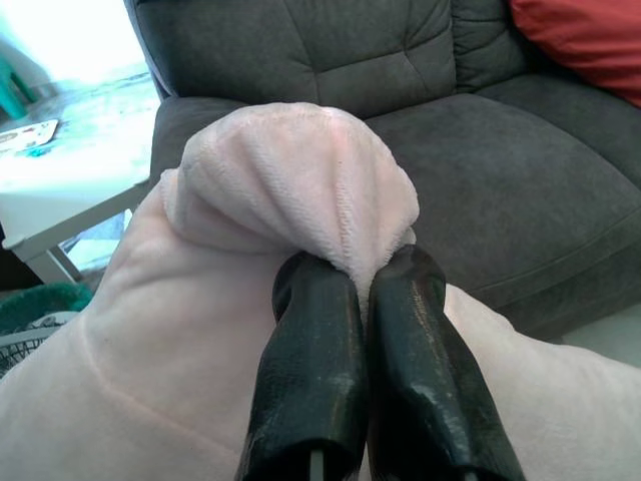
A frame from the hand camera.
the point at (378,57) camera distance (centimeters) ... 88.4
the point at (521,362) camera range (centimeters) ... 15.4
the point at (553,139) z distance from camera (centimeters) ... 73.7
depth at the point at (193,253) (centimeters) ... 11.7
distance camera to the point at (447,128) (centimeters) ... 79.7
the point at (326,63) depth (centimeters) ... 85.4
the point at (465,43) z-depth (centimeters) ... 95.5
